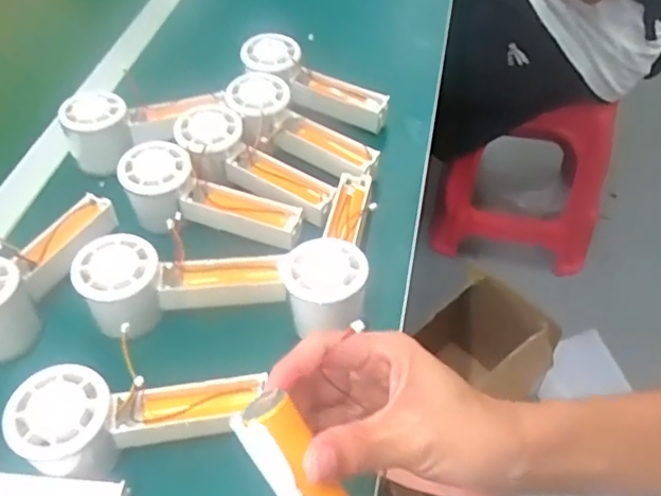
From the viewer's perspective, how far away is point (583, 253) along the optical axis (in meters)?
1.324

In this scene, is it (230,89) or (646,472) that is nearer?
(646,472)

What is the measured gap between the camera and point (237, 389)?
1.255 feet

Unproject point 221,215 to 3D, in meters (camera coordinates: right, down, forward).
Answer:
(-0.088, -0.026, 0.484)

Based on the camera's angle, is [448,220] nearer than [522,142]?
Yes

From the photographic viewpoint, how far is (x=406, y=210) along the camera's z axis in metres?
1.140

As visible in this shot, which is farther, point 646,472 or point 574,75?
point 574,75

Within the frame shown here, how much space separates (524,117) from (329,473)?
100.1 cm

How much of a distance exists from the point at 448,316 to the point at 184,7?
0.692 meters

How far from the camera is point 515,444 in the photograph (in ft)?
0.925

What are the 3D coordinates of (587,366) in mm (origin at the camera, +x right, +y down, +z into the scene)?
(536, 246, 1248)

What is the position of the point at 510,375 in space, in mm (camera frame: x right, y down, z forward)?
(293, 208, 976)

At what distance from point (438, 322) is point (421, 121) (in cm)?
35.7

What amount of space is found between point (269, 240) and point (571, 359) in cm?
96.8

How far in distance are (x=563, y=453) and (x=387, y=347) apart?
0.333 ft

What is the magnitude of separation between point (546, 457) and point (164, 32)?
959mm

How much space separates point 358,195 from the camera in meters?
0.512

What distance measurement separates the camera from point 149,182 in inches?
18.38

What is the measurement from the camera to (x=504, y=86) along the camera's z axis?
1.059 meters

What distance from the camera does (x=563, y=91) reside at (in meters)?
1.044

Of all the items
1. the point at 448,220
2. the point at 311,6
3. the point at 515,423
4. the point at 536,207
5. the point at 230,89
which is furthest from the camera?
the point at 536,207

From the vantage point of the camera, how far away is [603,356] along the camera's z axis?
1.243 meters

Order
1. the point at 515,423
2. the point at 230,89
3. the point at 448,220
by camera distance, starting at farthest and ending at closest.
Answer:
the point at 448,220 > the point at 230,89 > the point at 515,423
